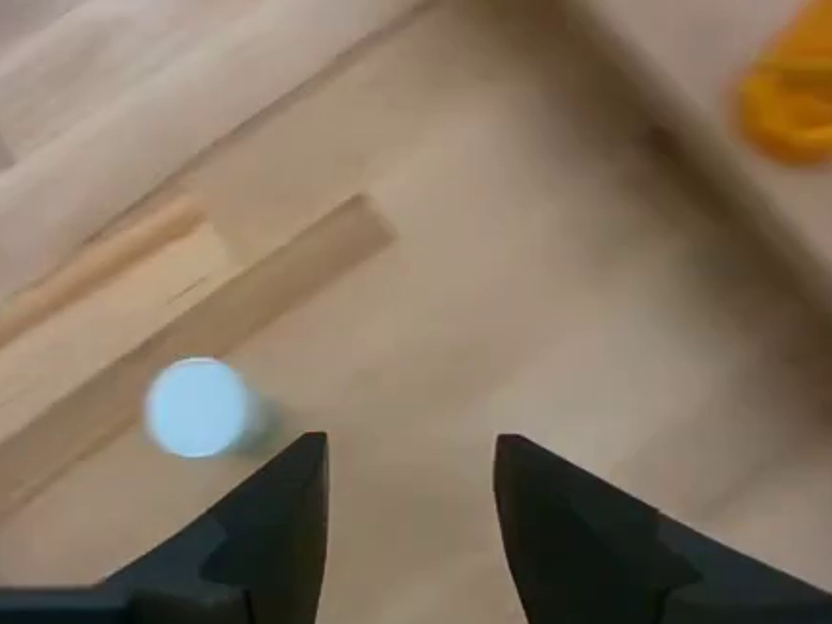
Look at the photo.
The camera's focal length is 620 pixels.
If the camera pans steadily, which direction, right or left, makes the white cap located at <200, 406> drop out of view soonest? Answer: Right
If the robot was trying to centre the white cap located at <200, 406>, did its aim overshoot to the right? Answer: Yes
